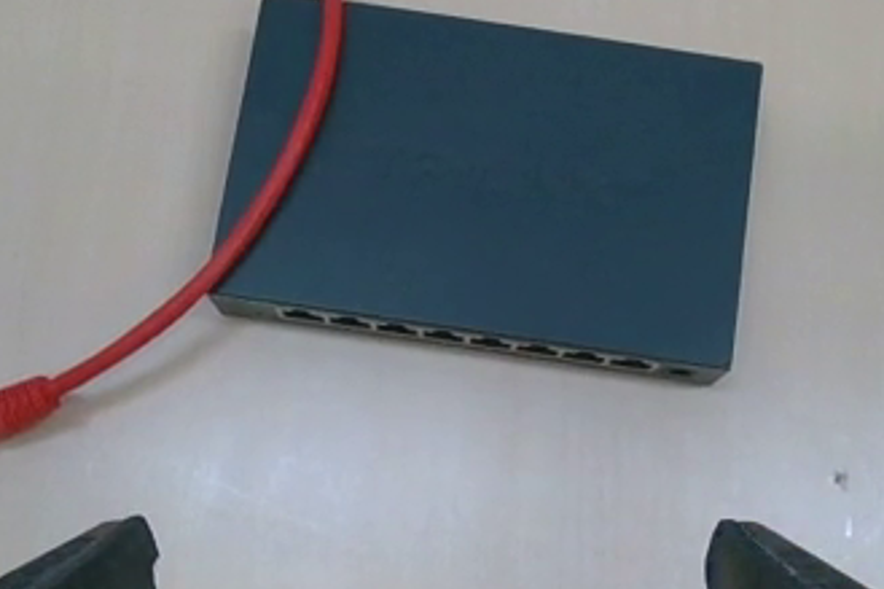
**Question:** Is the black TP-LINK switch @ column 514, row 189 positioned right of where the gripper is?
A. No
B. Yes
**Answer:** B.

**Question:** Does moving the gripper forward 30 cm result in the fingertips stopping short of the black TP-LINK switch?
A. Yes
B. No
**Answer:** B.

